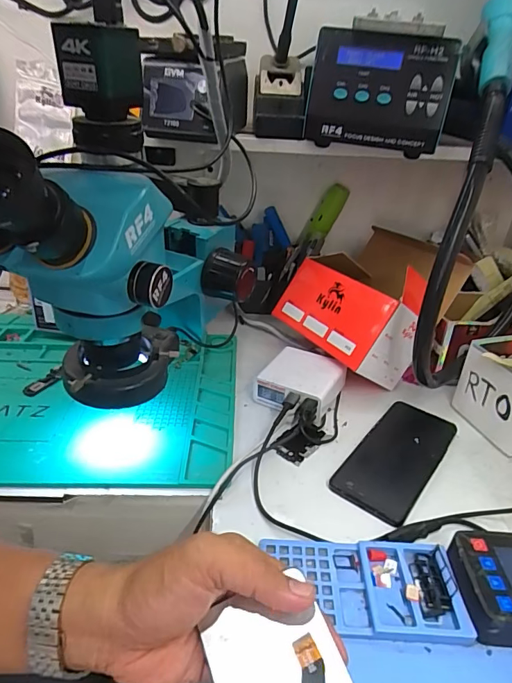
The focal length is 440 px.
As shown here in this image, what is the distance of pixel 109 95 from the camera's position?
29.4 centimetres

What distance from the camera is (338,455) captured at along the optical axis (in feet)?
1.514

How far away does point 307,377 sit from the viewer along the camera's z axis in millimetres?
514

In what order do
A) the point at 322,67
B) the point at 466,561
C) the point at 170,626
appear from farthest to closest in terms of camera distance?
the point at 322,67 → the point at 466,561 → the point at 170,626

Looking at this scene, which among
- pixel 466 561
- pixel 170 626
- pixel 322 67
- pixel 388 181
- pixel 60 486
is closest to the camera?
pixel 170 626

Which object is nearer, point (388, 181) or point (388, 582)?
point (388, 582)

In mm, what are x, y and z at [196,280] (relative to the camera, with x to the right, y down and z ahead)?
(-59, -61, 439)

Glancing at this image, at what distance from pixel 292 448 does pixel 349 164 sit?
439 mm

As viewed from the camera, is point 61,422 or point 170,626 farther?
point 61,422

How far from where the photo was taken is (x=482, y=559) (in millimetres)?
326

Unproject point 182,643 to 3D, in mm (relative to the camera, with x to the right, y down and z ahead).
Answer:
(-43, 178, 258)

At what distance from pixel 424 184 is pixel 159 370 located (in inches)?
20.60

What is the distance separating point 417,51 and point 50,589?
1.863ft

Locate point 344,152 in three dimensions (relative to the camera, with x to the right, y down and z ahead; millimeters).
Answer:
(105, -224, 521)

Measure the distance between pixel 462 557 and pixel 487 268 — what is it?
1.404 ft

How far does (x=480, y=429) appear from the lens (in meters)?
0.506

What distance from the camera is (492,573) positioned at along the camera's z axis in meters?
0.317

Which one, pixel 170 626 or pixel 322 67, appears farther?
pixel 322 67

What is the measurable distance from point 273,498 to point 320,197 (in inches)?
20.26

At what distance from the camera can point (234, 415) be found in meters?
0.516

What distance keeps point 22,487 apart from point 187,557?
0.813 feet

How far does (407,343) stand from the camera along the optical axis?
0.540m

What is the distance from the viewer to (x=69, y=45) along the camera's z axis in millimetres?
285
